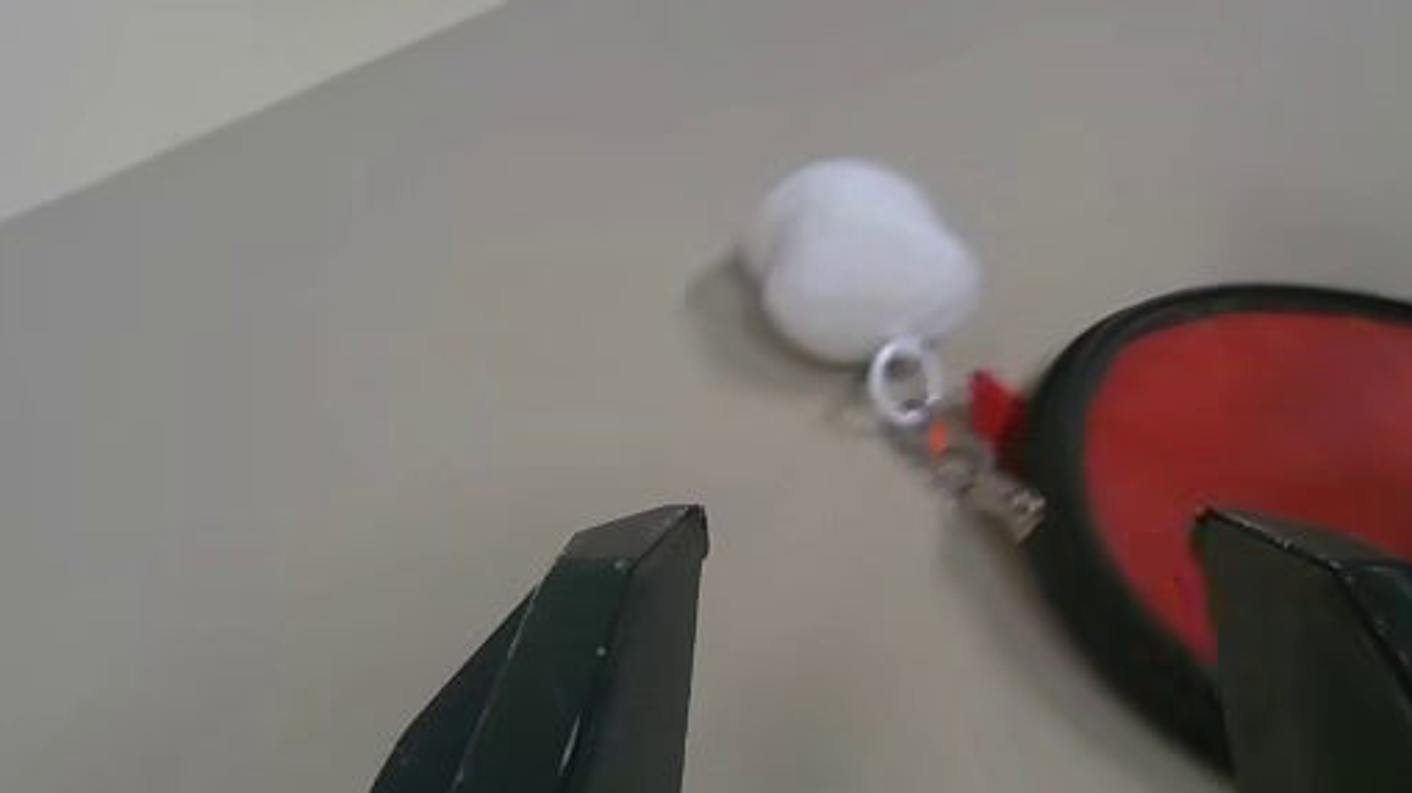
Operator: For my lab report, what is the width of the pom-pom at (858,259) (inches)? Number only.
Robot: 2.1
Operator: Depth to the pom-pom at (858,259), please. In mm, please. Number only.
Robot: 271
